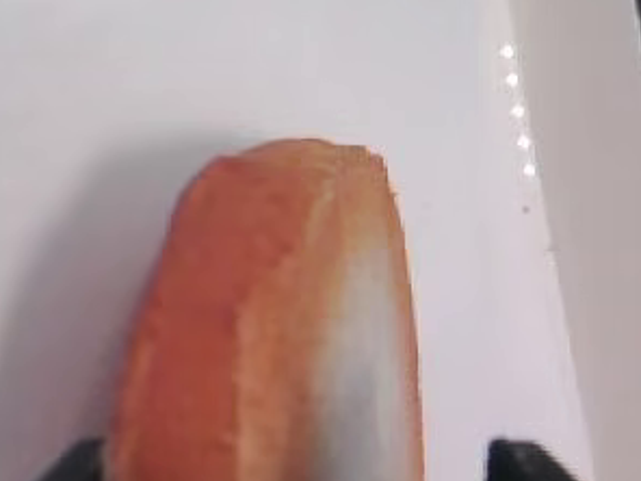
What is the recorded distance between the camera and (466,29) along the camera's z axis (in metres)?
0.205

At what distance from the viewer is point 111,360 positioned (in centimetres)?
15.7

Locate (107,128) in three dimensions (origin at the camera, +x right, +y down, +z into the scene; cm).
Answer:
(-3.2, -1.7, 15.7)

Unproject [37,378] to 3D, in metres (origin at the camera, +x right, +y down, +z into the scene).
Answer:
(-0.040, 0.020, 0.150)

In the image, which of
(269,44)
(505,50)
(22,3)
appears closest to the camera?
(22,3)

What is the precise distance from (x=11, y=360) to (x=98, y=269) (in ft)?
0.060

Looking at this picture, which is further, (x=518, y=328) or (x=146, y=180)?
(x=518, y=328)

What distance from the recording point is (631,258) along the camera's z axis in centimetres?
21.5

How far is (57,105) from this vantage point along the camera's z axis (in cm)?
15.2

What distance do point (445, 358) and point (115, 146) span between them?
3.12 inches

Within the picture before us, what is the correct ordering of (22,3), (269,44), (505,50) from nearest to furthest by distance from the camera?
(22,3) < (269,44) < (505,50)

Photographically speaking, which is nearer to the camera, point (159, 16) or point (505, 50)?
point (159, 16)

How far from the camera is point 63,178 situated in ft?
0.501

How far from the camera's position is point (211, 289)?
0.097 meters

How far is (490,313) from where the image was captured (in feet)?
0.692

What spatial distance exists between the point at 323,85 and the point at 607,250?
73 mm

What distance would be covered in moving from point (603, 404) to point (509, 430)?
1.00 inches

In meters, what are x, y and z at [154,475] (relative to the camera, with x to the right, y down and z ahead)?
(-0.015, 0.021, 0.094)

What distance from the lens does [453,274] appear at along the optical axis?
0.669 feet

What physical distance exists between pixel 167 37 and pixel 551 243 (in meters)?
0.098

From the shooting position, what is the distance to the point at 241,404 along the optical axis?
0.091m

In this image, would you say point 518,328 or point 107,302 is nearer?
point 107,302
